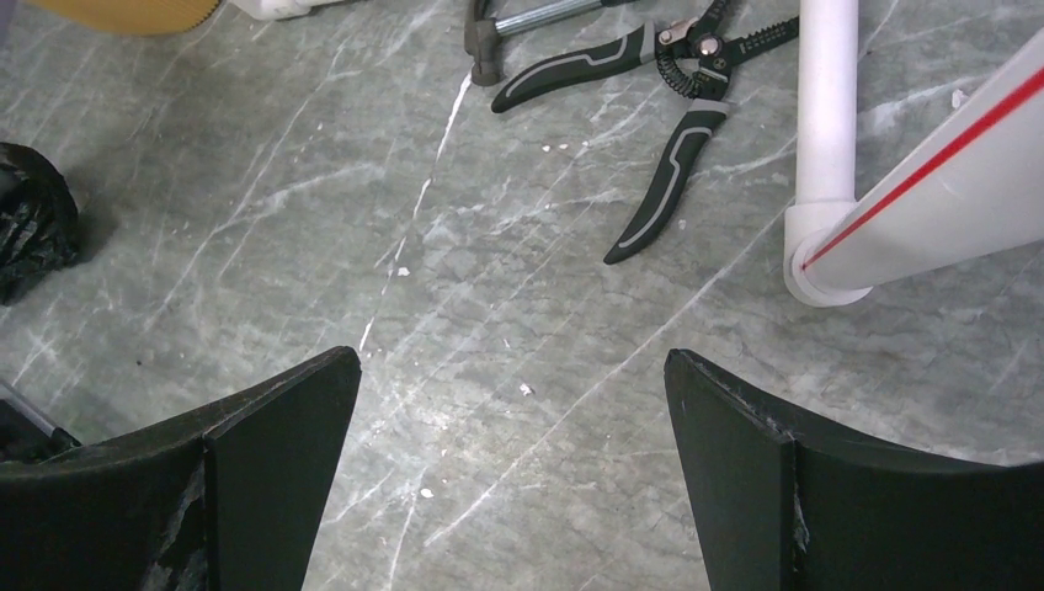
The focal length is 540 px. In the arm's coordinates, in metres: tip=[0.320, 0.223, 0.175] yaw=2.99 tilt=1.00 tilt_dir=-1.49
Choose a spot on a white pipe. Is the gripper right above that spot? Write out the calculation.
White pipe: at (951, 209)
Where the gripper would land: (625, 350)
Offset right in the image ≈ 0.093 m
Offset up in the image ≈ 0.026 m
Image right, in the arm's axes = (cos(yaw), sin(yaw)) = (cos(2.99), sin(2.99)) = (-0.989, 0.151)
Image up, in the arm's axes = (-sin(yaw), cos(yaw)) = (-0.151, -0.989)
Move = offset right × image right + offset up × image up = 0.093 × (-0.989, 0.151) + 0.026 × (-0.151, -0.989) = (-0.096, -0.012) m
Goal = tip + move = (0.320, 0.223) + (-0.096, -0.012) = (0.224, 0.211) m
Length of the move = √((-0.096)² + (-0.012)²) = 0.097 m
Lined up (within 0.02 m)? 0.097 ≥ 0.02, so no
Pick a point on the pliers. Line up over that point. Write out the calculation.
Pliers: at (690, 40)
Where the gripper would land: (625, 350)
Offset right in the image ≈ 0.041 m
Offset up in the image ≈ 0.169 m
Image right, in the arm's axes = (cos(yaw), sin(yaw)) = (cos(2.99), sin(2.99)) = (-0.989, 0.151)
Image up, in the arm's axes = (-sin(yaw), cos(yaw)) = (-0.151, -0.989)
Move = offset right × image right + offset up × image up = 0.041 × (-0.989, 0.151) + 0.169 × (-0.151, -0.989) = (-0.066, -0.161) m
Goal = tip + move = (0.320, 0.223) + (-0.066, -0.161) = (0.254, 0.062) m
Length of the move = √((-0.066)² + (-0.161)²) = 0.174 m
Lined up already (within 0.02 m)? 0.174 ≥ 0.02, so no
